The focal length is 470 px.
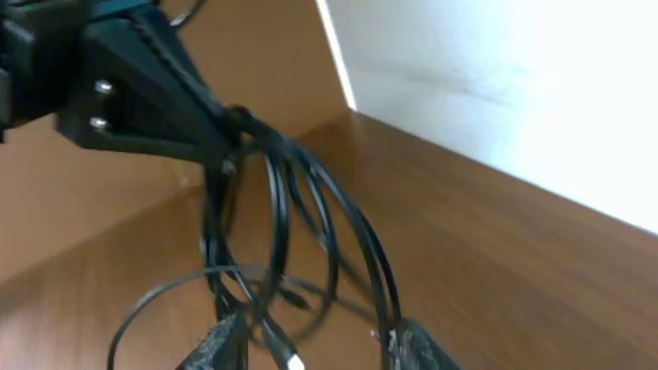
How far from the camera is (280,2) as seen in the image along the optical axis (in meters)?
0.927

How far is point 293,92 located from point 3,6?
0.830 metres

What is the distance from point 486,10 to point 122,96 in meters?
0.523

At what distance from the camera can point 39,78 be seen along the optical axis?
0.192 m

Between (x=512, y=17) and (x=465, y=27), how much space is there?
86mm

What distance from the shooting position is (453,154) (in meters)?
0.805

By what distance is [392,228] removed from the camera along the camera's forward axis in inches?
26.68

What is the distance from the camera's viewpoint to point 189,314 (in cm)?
64.0

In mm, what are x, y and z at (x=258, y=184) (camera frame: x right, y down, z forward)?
(-136, -2, 908)

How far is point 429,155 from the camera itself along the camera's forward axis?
2.697 ft

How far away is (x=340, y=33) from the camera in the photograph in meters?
0.969

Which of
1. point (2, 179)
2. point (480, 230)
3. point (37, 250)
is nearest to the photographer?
point (480, 230)

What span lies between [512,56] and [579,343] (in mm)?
350

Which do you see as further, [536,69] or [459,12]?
[459,12]

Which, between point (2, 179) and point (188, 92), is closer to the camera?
point (188, 92)

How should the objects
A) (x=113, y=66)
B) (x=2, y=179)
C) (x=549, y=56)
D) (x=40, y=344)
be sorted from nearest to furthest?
(x=113, y=66), (x=549, y=56), (x=40, y=344), (x=2, y=179)

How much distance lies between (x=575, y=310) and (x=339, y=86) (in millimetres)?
709

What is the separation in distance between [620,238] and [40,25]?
593 mm

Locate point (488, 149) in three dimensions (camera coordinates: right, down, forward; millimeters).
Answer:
(249, -55, 727)

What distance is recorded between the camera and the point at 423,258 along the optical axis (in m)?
0.607

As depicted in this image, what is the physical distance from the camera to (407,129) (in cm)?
91.2

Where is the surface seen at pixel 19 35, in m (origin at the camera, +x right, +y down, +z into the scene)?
(-0.121, -0.059, 0.177)

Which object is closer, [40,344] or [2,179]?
[40,344]
